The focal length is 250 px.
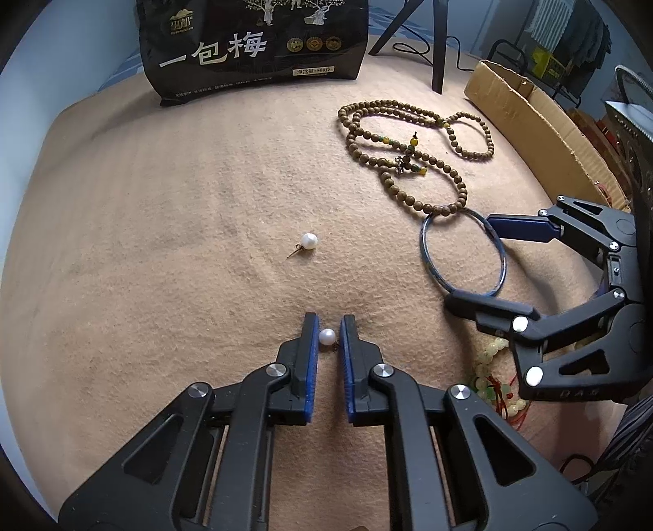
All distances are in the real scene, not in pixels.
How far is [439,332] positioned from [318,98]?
0.727 feet

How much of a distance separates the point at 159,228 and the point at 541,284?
0.277m

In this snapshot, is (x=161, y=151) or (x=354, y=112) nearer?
(x=161, y=151)

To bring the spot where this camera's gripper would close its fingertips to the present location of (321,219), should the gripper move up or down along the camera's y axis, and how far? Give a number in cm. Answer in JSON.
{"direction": "up", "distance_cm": 5.7}

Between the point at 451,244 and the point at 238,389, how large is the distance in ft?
0.469

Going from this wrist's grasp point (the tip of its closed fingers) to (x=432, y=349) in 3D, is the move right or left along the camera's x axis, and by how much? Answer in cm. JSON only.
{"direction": "right", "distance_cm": 5.6}

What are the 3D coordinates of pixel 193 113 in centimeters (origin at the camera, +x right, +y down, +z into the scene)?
(-13.0, -13.9, 18.8)

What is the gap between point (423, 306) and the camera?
5.11 inches

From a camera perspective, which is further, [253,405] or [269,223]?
[269,223]

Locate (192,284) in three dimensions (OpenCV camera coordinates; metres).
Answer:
(-0.074, 0.015, 0.123)

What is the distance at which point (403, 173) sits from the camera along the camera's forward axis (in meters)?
0.171

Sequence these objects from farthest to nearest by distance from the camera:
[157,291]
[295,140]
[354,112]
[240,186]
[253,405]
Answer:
[354,112] → [295,140] → [240,186] → [157,291] → [253,405]

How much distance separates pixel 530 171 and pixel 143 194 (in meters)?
0.373

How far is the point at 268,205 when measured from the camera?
0.148 metres

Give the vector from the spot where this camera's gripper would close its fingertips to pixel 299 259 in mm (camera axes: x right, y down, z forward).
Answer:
(-15, -34, 5)

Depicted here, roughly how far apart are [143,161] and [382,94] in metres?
0.243

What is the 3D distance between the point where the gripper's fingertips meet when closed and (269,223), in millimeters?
65

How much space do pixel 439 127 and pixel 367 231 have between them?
0.156 meters

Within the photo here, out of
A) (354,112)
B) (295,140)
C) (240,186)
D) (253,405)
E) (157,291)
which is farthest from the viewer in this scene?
(354,112)

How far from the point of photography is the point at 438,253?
0.144 m

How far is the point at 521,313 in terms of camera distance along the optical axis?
90mm

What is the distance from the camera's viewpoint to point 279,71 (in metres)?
0.206

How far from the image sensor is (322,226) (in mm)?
145

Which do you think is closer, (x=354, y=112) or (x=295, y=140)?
(x=295, y=140)

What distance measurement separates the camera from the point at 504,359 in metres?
0.119

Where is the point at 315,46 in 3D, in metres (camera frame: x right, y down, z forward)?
(-0.012, -0.215, 0.190)

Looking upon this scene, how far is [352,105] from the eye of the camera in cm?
19.7
